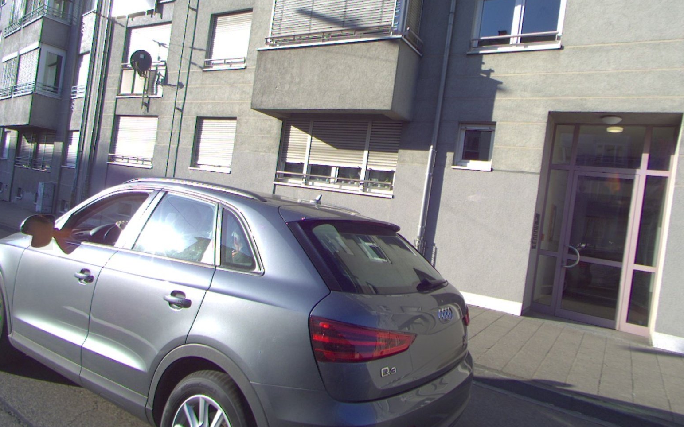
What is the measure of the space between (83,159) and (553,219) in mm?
14643

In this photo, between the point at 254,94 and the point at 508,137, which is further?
the point at 254,94

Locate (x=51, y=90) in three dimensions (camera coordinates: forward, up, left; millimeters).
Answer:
(19376, 5020, 12250)

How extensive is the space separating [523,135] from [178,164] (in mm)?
9169

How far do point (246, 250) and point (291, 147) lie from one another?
779cm

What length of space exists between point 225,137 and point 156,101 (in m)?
3.15

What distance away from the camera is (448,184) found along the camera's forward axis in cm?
798

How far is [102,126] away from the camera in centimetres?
1467

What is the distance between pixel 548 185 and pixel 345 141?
4186mm

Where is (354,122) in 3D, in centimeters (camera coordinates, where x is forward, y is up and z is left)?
(938, 187, -29)

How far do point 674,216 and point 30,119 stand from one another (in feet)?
64.5

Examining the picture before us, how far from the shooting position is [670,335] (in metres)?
5.95

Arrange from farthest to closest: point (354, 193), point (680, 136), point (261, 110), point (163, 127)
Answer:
point (163, 127)
point (261, 110)
point (354, 193)
point (680, 136)

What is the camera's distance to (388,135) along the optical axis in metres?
8.91

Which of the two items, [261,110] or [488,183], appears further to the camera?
[261,110]

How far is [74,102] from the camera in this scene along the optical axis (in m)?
16.5

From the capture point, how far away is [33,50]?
17.3 metres

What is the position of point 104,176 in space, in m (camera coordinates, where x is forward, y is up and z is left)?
(14.38, 1.13, 7.49)

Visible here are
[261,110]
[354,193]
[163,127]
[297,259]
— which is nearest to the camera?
[297,259]

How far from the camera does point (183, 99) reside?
1247 centimetres

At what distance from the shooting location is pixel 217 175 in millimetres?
11473

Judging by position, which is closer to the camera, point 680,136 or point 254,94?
point 680,136

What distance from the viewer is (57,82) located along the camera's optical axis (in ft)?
64.1
